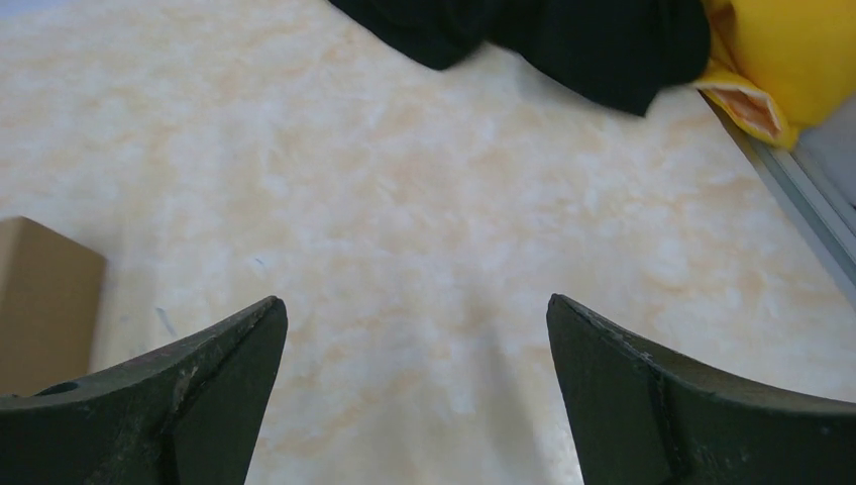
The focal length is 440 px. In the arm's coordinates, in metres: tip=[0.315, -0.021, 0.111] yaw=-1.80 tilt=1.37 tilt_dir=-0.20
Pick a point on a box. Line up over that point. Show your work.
Box: at (51, 270)
Where the gripper would land: (444, 371)
Error right in the picture ≈ -0.222 m
Error up in the picture ≈ 0.054 m
Picture right, in the arm's axes = (cos(yaw), sin(yaw)) = (cos(-1.80), sin(-1.80)) = (-0.227, -0.974)
Picture up, in the arm's axes = (-sin(yaw), cos(yaw)) = (0.974, -0.227)
Move = error right × picture right + error up × picture up = -0.222 × (-0.227, -0.974) + 0.054 × (0.974, -0.227) = (0.103, 0.204) m
Goal = tip + move = (0.315, -0.021) + (0.103, 0.204) = (0.418, 0.183) m
Length of the move = √(0.103² + 0.204²) = 0.229 m
Already lined up (within 0.02 m)? 0.229 ≥ 0.02, so no
